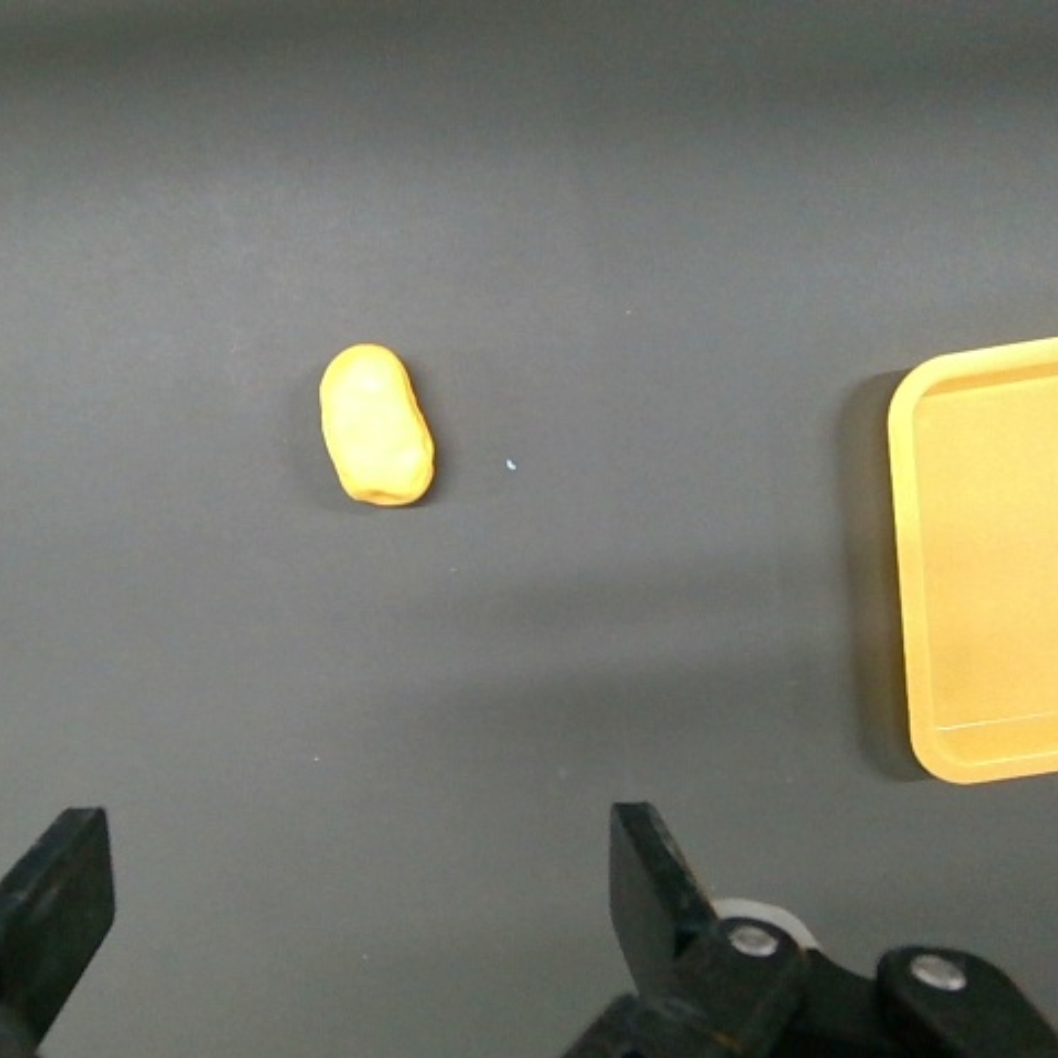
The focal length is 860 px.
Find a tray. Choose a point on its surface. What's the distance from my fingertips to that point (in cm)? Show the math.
Where the fingertips would meet: pixel (363, 861), depth ~ 16.4 cm
Tray: pixel (999, 430), depth ~ 51.2 cm
Ahead = object depth - fingertip depth = 51.2 - 16.4 = 34.8 cm
Right of the fingertips ~ 36.3 cm
Down from the fingertips ~ -12.7 cm
Distance = sqrt(ahead**2 + right**2 + down**2) = sqrt(34.8**2 + 36.3**2 + (-12.7)**2) = 51.9 cm
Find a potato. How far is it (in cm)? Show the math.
Pixel: (373, 424)
Edge pixels: (345, 351), (402, 504)
Size in pixels = sqrt((402 - 345)**2 + (504 - 351)**2) = 163 px
True size ~ 9.3 cm
Distance from the camera = focal length * true size / size in pixels = 860 * 9.3 / 163 = 49.1 cm
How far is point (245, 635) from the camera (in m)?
0.537
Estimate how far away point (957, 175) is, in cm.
49.4
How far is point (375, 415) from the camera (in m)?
0.481
